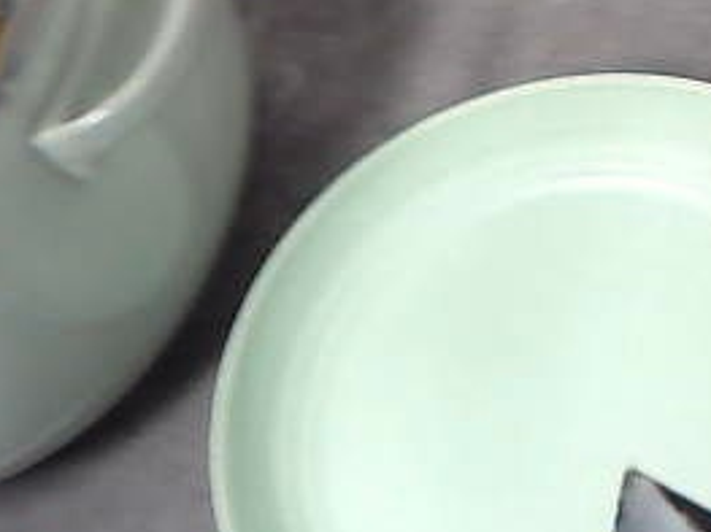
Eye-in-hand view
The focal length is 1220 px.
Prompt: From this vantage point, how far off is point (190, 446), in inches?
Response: It's about 15.9 in away.

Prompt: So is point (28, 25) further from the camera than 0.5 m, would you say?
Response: No

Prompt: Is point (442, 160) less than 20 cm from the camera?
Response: No

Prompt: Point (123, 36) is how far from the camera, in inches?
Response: I'd estimate 13.1 in.

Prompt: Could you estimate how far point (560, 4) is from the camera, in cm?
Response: Close to 41.9 cm.

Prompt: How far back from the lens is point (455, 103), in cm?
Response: Somewhere near 41.9 cm.

